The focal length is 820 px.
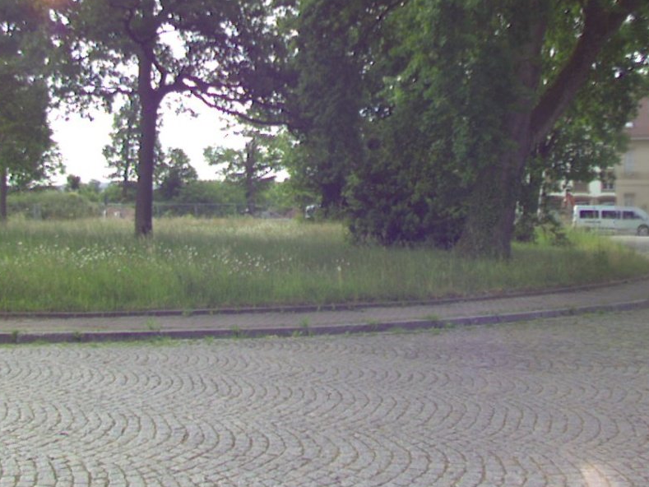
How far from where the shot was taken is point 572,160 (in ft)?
145

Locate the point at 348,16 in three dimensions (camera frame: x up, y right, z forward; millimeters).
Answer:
(5003, 526, 18488)

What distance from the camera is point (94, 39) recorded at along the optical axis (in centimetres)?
2453

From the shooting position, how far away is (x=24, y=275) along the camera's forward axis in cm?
1188

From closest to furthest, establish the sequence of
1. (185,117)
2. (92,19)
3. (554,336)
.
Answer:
1. (554,336)
2. (92,19)
3. (185,117)

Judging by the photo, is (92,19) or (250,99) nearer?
(92,19)

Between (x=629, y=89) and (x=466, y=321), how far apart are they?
15261mm

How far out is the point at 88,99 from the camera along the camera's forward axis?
30.1 m

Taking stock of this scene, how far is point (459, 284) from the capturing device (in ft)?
49.8

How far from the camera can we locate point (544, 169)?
76.9 feet

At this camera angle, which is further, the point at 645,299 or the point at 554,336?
the point at 645,299

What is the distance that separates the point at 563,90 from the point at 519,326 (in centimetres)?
1071

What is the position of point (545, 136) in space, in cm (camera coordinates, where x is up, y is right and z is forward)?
(257, 541, 2081)

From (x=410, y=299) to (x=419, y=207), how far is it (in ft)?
50.7

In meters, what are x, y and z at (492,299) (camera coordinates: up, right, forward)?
(-0.90, 2.78, 14.20)

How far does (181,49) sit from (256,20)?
9.97 ft

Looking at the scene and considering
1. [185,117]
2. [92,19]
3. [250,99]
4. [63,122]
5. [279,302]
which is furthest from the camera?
[185,117]

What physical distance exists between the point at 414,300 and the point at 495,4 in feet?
15.8

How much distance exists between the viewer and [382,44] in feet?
66.6

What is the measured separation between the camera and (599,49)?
2089 cm

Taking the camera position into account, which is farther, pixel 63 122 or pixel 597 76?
pixel 63 122

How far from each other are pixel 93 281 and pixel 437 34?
6306mm

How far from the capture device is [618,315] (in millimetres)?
13420
